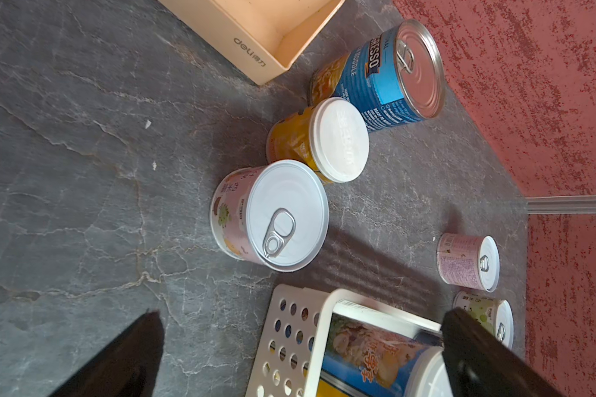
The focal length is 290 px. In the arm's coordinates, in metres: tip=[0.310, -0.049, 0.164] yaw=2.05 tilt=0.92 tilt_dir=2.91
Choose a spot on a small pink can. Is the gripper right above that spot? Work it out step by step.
Small pink can: pixel (271, 215)
Spot straight below the gripper: (165, 266)
Gap right in the picture ≈ 0.051 m
Gap up in the picture ≈ 0.033 m
Picture right, in the arm's axes = (cos(yaw), sin(yaw)) = (cos(2.05), sin(2.05)) = (-0.461, 0.887)
Picture up, in the arm's axes = (-sin(yaw), cos(yaw)) = (-0.887, -0.461)
Move = gap right × picture right + gap up × picture up = 0.051 × (-0.461, 0.887) + 0.033 × (-0.887, -0.461) = (-0.053, 0.030) m
New position = tip + move = (0.310, -0.049) + (-0.053, 0.030) = (0.257, -0.019) m
Distance to move = √((-0.053)² + 0.030²) = 0.061 m
Lined up (within 0.02 m)? 0.061 ≥ 0.02, so no
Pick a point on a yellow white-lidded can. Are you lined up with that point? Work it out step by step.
Yellow white-lidded can: pixel (321, 139)
Spot straight below the gripper: (165, 266)
Gap right in the picture ≈ 0.085 m
Gap up in the picture ≈ 0.086 m
Picture right, in the arm's axes = (cos(yaw), sin(yaw)) = (cos(2.05), sin(2.05)) = (-0.461, 0.887)
Picture up, in the arm's axes = (-sin(yaw), cos(yaw)) = (-0.887, -0.461)
Move = gap right × picture right + gap up × picture up = 0.085 × (-0.461, 0.887) + 0.086 × (-0.887, -0.461) = (-0.115, 0.036) m
New position = tip + move = (0.310, -0.049) + (-0.115, 0.036) = (0.195, -0.013) m
Distance to move = √((-0.115)² + 0.036²) = 0.121 m
Lined up (within 0.02 m)? 0.121 ≥ 0.02, so no
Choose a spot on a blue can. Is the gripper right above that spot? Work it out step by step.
Blue can: pixel (379, 79)
Spot straight below the gripper: (165, 266)
Gap right in the picture ≈ 0.136 m
Gap up in the picture ≈ 0.141 m
Picture right, in the arm's axes = (cos(yaw), sin(yaw)) = (cos(2.05), sin(2.05)) = (-0.461, 0.887)
Picture up, in the arm's axes = (-sin(yaw), cos(yaw)) = (-0.887, -0.461)
Move = gap right × picture right + gap up × picture up = 0.136 × (-0.461, 0.887) + 0.141 × (-0.887, -0.461) = (-0.188, 0.056) m
New position = tip + move = (0.310, -0.049) + (-0.188, 0.056) = (0.122, 0.007) m
Distance to move = √((-0.188)² + 0.056²) = 0.196 m
Lined up (within 0.02 m)? 0.196 ≥ 0.02, so no
